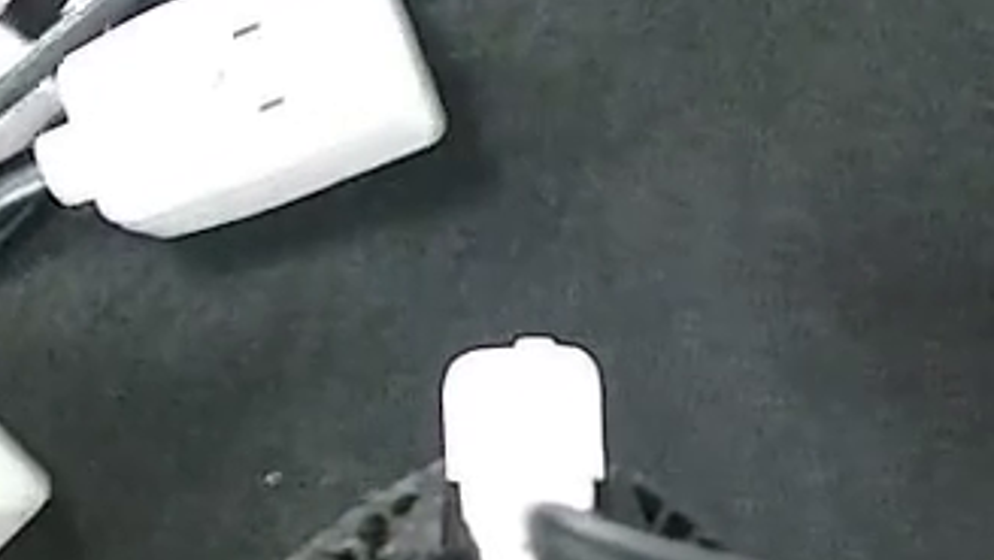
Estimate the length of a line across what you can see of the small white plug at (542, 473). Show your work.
Actual span ≈ 1.5 cm
Endpoints: (446, 473), (604, 473)
Apparent span = 604 − 446 = 158 px
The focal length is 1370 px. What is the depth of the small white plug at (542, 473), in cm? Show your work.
Depth = focal length × actual span ÷ apparent span = 1370 × 1.5 ÷ 158 = 13.0 cm
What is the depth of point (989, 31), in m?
0.202
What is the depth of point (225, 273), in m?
0.215
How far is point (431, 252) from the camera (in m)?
0.211
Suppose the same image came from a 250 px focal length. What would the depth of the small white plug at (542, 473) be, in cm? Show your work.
Depth = focal length × actual span ÷ apparent span = 250 × 1.5 ÷ 158 = 2.4 cm
